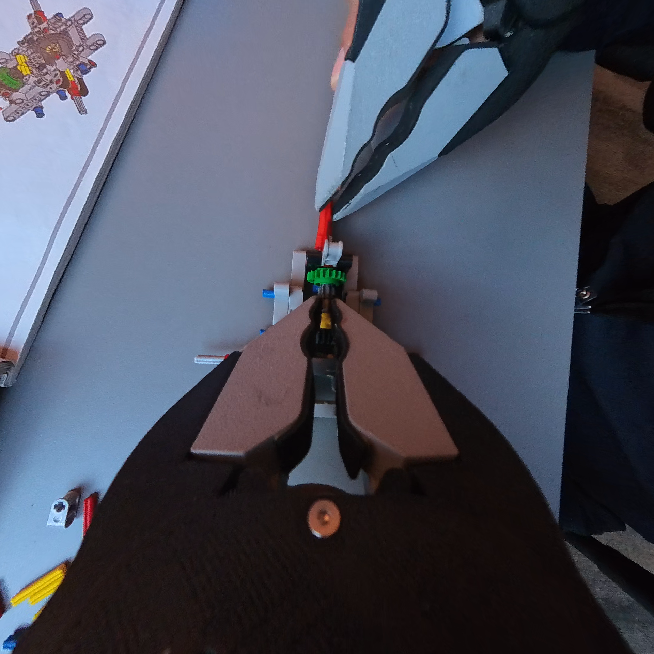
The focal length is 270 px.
Say the depth of the spot at pixel (407,365). Roughly is fine. Answer: That's 9 cm.
Is the distance from the camera to the spot at pixel (349,75) smaller than the distance from the camera to the spot at pixel (533,201)? True or false? Answer: True
camera to the spot at pixel (515,383) distance pls
Roughly is fine. Answer: Around 19 cm.
Tell me the distance between the spot at pixel (349,75) and the spot at pixel (533,201). Roughly is fine. Answer: I'd say 17 cm.
